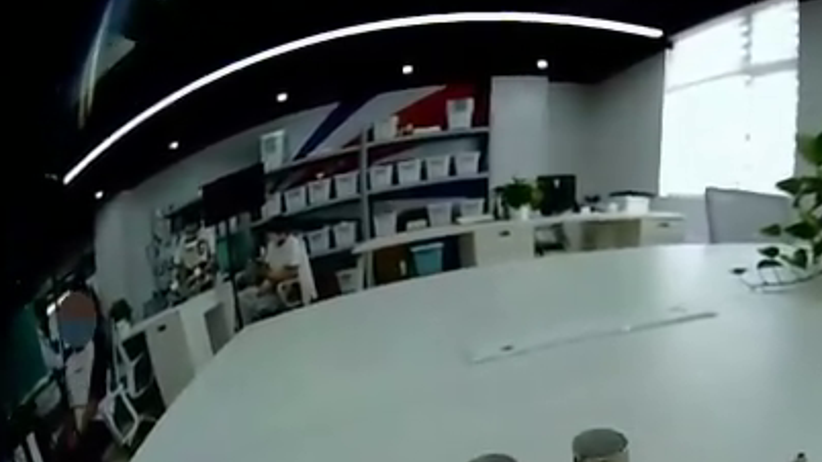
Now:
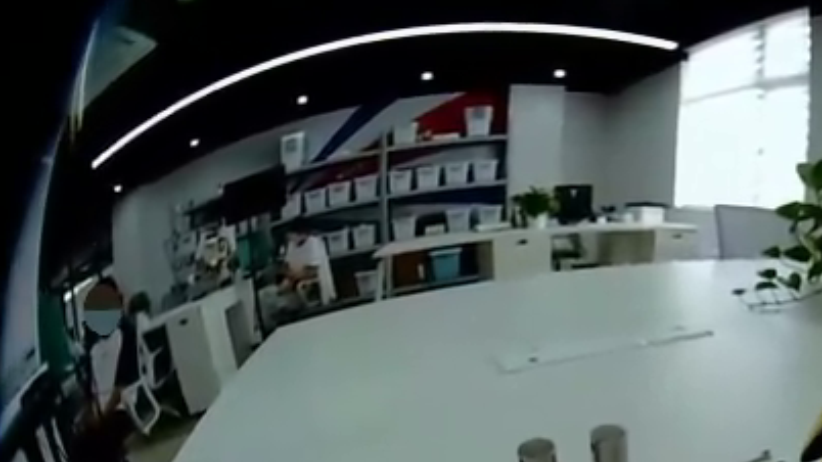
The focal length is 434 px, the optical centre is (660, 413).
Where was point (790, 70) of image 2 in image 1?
[777, 56]
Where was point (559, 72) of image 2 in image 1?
[541, 62]
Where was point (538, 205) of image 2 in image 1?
[521, 196]
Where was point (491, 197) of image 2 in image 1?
[473, 190]
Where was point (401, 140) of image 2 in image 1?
[382, 135]
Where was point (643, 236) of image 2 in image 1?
[628, 225]
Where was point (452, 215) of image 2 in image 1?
[434, 210]
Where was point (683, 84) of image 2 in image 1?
[668, 72]
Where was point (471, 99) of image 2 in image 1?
[452, 92]
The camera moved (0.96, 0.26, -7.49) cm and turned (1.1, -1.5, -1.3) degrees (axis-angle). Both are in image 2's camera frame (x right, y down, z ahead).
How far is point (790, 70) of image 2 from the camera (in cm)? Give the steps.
Same point in image 1: (777, 56)
Lens distortion: too large to triangulate
Depth: about 262.5 cm
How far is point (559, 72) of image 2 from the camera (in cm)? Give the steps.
Same point in image 1: (541, 62)
Lens distortion: too large to triangulate
Depth: about 422.6 cm
